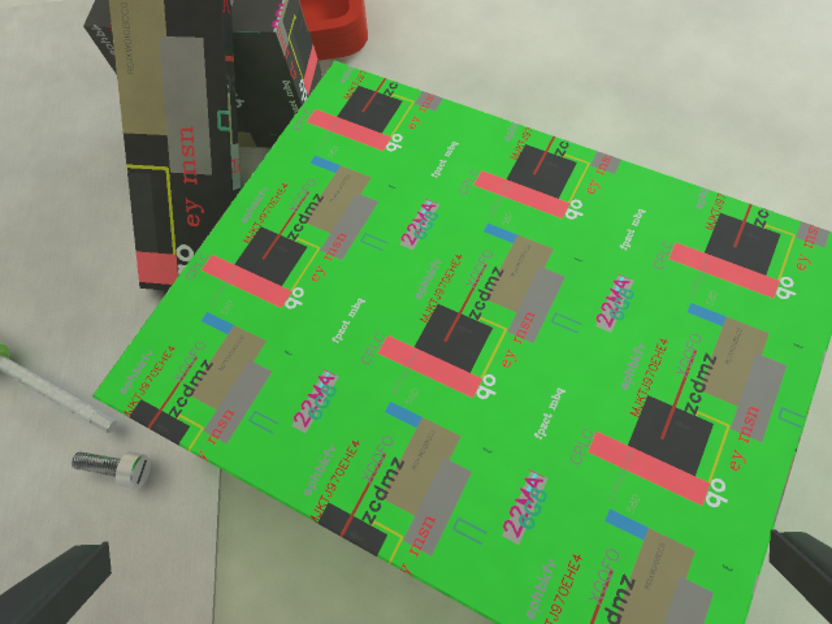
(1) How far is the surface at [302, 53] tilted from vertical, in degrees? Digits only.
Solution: 0
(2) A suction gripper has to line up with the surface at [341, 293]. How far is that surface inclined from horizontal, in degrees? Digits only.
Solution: 0
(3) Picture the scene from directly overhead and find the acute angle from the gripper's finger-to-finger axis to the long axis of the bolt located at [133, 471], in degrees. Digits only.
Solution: 11
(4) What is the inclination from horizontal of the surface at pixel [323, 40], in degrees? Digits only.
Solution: 90
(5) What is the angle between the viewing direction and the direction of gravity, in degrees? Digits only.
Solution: 25
